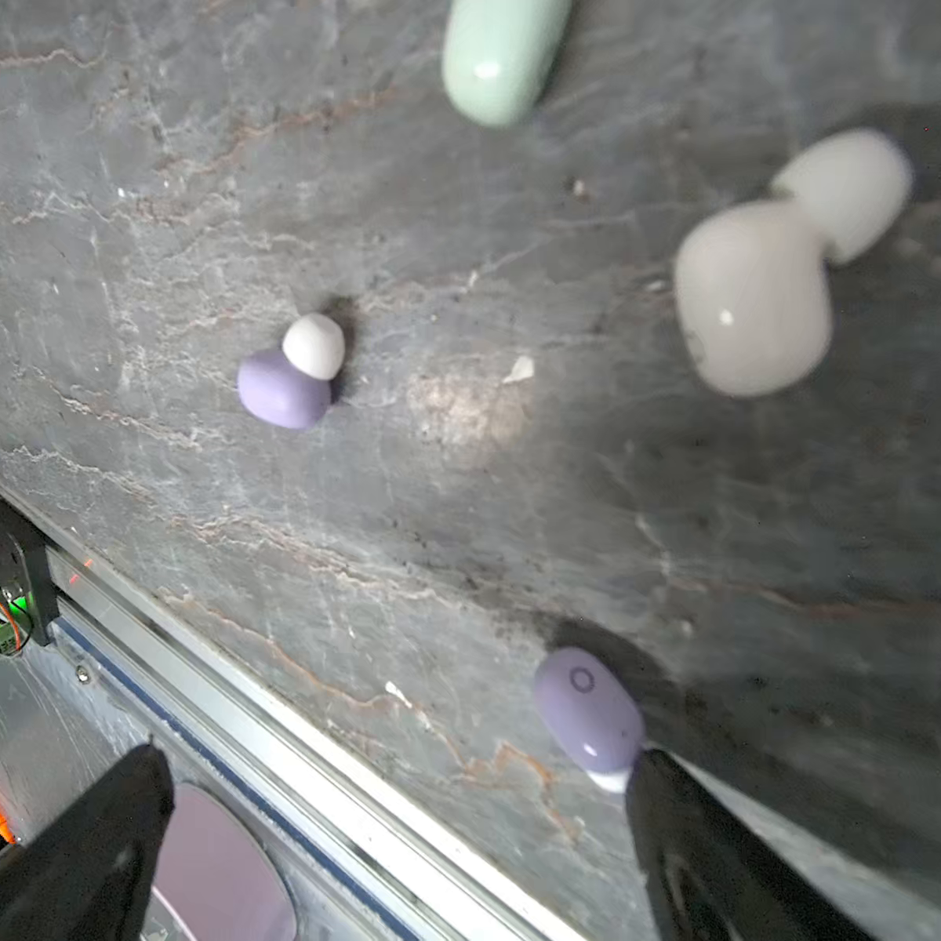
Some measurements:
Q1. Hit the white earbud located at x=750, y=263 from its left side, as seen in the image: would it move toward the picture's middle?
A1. No

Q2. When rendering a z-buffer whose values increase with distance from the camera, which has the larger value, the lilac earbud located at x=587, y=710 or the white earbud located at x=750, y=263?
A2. The lilac earbud

